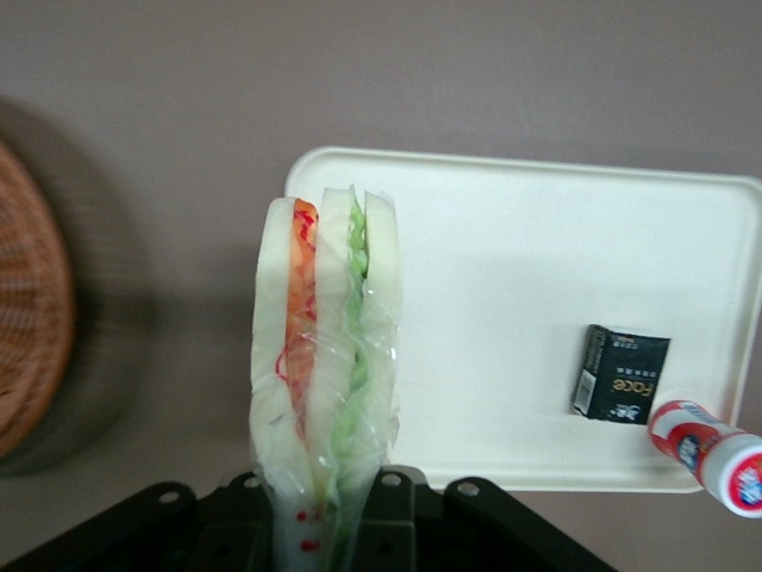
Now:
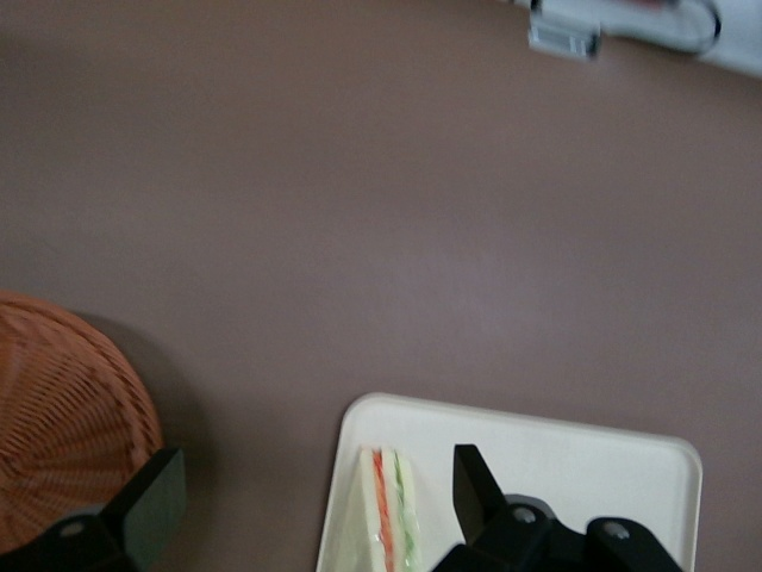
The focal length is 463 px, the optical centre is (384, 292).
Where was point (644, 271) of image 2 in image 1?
out of view
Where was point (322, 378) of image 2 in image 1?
[256, 136]
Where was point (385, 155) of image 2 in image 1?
out of view
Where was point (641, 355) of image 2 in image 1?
[700, 62]
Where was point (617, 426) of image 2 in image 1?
[659, 166]
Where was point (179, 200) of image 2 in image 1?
out of view
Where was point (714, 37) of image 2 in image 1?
out of view
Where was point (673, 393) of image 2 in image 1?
[746, 114]
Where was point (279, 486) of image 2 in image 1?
[227, 274]
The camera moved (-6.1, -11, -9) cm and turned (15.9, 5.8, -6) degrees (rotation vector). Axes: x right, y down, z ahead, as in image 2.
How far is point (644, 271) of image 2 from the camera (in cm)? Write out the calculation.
In image 1: out of view, so can't triangulate
Depth ≈ 48.9 cm
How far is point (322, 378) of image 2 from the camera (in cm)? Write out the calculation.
In image 1: (256, 136)
Lens distortion: small
Without the rotation = (256, 136) rotated by (-15.9, -5.8, 6) degrees = (223, 253)
Disparity in y = 253 - 378 = -125 px
Pixels from centre = 253 - 292 = -39 px
Depth = (focal length · move down - pixels from centre · move ahead) / disparity = (463 · (-11) - (-39) · (-9)) / (-125) = (-5093 - 351) / (-125) = -5444 / (-125) = 43.6 cm
